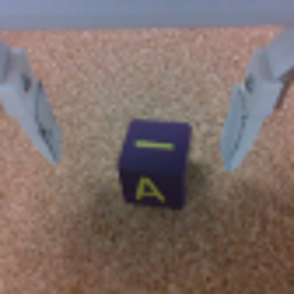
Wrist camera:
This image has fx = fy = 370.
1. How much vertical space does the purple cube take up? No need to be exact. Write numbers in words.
four centimetres
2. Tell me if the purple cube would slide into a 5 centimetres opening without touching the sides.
yes
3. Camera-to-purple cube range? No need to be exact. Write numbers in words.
nineteen centimetres
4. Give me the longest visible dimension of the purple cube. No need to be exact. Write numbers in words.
five centimetres
